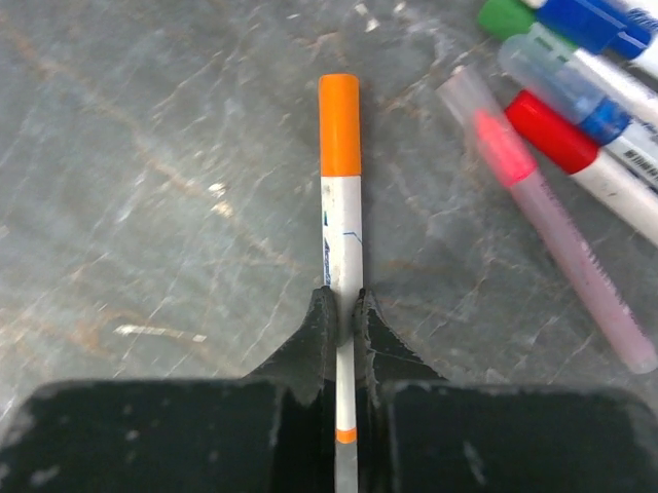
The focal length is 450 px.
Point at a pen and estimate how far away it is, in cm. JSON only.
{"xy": [338, 84], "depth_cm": 13.2}
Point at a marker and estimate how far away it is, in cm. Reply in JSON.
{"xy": [466, 97], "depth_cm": 14.5}
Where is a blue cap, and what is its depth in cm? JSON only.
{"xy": [590, 21], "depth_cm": 12.4}
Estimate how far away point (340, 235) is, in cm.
13.8
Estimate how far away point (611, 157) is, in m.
0.138
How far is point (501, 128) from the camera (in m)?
0.142
